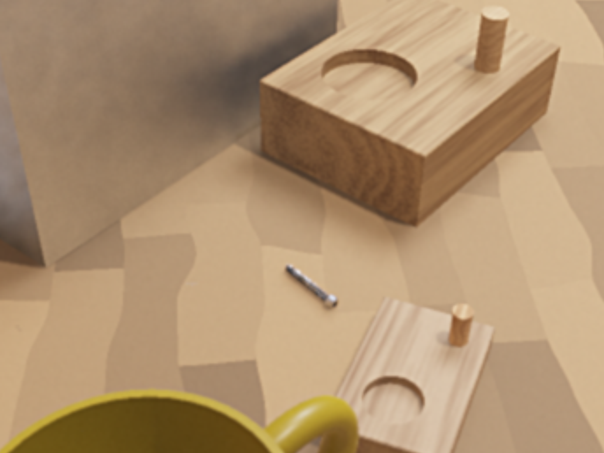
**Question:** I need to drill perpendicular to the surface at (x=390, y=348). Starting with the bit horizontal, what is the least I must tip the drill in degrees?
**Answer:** 90

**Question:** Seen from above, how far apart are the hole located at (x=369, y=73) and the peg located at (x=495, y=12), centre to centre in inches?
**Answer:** 2.0

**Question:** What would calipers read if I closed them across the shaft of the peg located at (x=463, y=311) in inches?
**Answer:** 0.3

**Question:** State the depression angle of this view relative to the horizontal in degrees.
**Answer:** 40

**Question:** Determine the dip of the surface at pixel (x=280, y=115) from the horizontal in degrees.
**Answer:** 90

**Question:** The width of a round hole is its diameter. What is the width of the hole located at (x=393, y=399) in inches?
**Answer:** 0.8

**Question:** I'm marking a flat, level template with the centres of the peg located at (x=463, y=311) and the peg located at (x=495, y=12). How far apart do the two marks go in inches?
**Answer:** 5.5

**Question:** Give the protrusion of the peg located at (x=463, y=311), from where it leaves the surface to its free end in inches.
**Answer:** 0.5

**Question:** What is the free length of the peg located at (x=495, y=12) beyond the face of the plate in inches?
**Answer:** 1.0

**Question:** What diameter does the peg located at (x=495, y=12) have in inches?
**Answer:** 0.4

